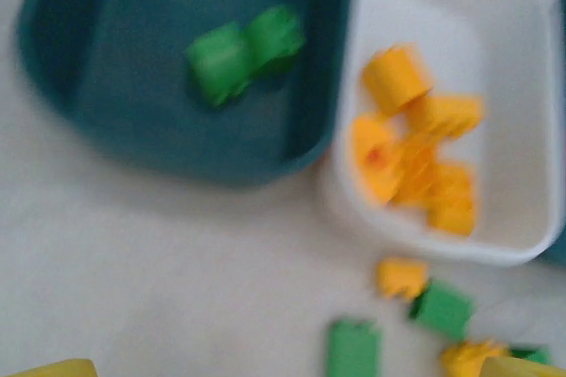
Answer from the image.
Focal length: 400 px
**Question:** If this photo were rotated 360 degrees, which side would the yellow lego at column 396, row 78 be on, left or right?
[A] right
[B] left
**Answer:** [A]

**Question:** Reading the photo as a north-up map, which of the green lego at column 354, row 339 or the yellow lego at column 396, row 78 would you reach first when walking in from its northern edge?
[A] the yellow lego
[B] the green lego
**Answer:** [A]

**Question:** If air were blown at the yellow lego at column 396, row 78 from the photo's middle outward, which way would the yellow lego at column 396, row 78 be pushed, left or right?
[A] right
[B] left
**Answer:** [A]

